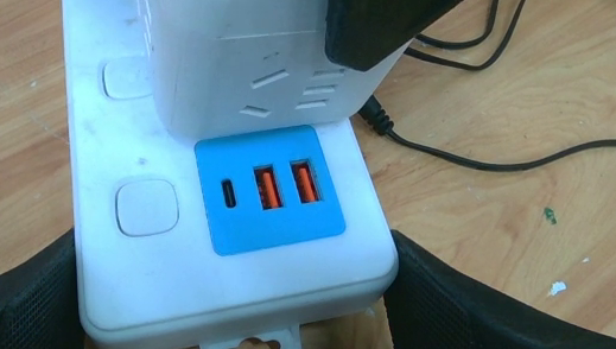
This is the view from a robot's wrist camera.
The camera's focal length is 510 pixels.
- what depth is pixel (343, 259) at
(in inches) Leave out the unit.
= 4.9
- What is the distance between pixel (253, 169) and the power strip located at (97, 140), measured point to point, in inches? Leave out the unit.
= 1.6
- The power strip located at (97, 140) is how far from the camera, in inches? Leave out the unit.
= 5.1
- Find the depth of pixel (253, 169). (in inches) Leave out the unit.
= 5.1
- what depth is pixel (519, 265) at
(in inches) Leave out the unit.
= 6.7
